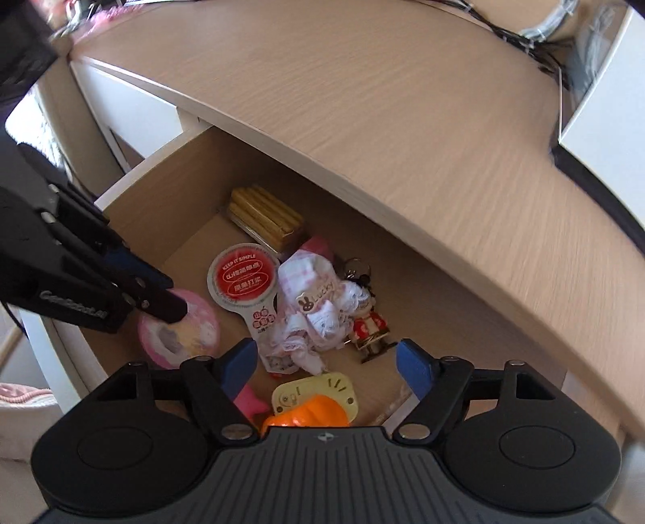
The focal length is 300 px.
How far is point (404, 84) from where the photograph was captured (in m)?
0.199

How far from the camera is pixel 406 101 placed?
0.610ft

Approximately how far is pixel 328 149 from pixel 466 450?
0.148 m

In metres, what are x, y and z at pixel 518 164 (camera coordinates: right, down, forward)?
(0.129, -0.076, 0.168)

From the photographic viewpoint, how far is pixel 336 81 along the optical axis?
0.630 ft

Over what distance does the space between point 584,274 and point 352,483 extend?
16.9 centimetres

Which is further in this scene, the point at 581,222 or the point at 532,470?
the point at 581,222

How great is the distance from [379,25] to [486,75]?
0.152m

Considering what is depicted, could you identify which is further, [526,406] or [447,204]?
[447,204]

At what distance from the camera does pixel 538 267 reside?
0.129 metres

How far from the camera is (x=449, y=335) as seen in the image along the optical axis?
0.253 meters

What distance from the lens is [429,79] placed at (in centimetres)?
21.1

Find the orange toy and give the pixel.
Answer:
(310, 413)

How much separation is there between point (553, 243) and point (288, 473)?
6.70 inches

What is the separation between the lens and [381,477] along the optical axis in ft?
0.149

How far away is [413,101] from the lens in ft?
0.614

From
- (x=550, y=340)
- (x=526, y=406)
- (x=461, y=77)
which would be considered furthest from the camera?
(x=461, y=77)

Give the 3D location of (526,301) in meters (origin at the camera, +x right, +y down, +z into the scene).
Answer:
(0.093, 0.012, 0.121)
